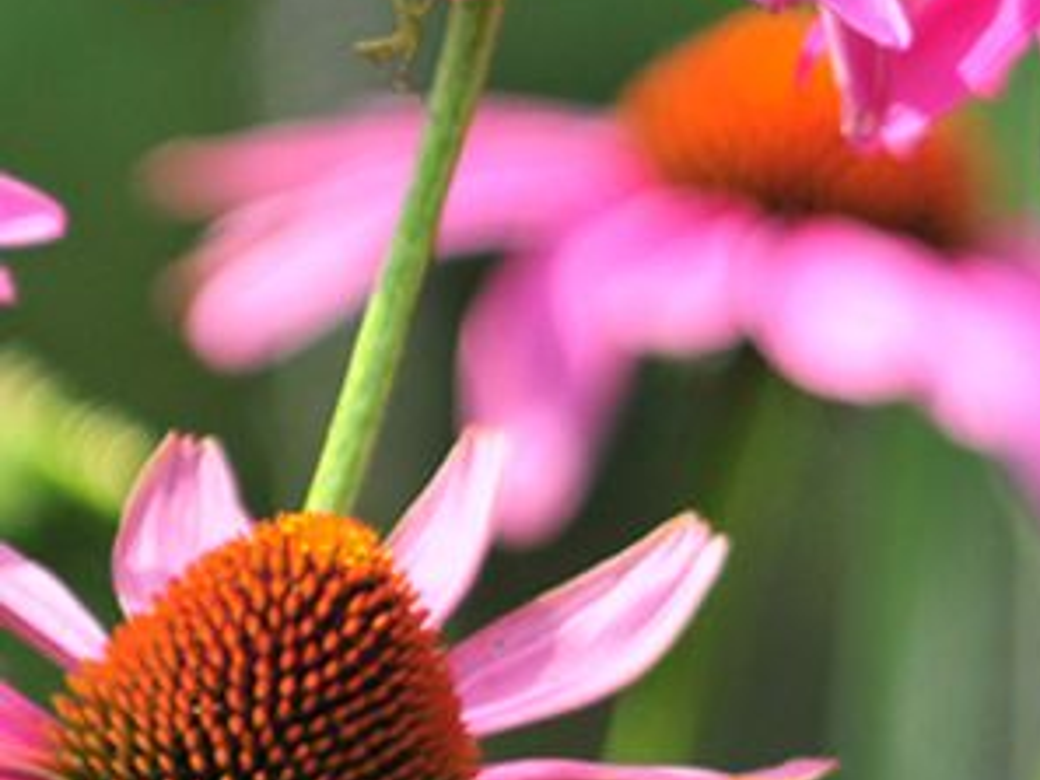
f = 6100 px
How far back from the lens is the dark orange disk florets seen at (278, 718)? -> ~47.7 centimetres
